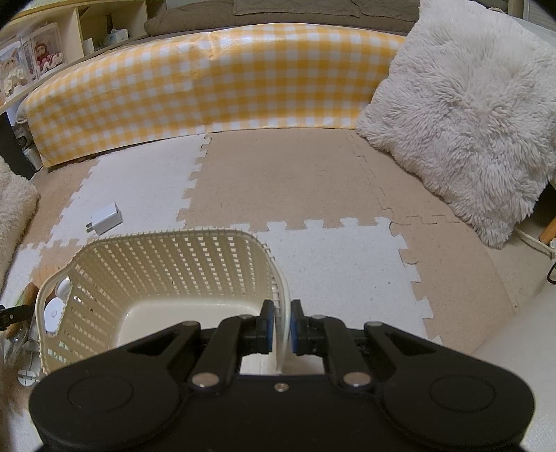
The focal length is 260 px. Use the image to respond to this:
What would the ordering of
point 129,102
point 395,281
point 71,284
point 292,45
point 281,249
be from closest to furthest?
point 71,284 < point 395,281 < point 281,249 < point 292,45 < point 129,102

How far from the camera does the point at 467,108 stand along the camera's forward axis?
0.844 ft

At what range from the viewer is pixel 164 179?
414mm

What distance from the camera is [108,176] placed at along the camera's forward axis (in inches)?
17.18

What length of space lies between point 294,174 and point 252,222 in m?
0.12

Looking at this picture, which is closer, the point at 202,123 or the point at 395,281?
the point at 395,281

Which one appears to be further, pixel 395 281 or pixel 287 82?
pixel 287 82

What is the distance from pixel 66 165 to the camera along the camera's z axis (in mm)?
503

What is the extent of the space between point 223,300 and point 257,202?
0.17 meters

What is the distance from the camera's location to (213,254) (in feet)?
0.66

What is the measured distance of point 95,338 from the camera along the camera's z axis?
0.598 ft

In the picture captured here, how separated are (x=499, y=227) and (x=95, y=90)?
790 millimetres

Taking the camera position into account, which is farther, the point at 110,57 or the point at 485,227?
the point at 110,57

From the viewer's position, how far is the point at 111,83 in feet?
1.21

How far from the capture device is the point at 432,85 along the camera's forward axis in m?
0.29

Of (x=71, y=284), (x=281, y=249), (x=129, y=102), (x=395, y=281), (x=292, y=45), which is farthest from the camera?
(x=129, y=102)

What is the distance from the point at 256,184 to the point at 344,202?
135 millimetres

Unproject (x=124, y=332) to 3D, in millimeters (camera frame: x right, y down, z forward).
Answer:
(-166, 95, 222)

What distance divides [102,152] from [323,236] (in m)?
0.59

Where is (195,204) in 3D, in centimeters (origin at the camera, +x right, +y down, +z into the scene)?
(-12.9, -5.4, 36.5)

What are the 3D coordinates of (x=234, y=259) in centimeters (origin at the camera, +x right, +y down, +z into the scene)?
(-3.8, 1.5, 20.4)

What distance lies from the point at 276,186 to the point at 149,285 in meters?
0.24

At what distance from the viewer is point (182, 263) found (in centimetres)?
20.9
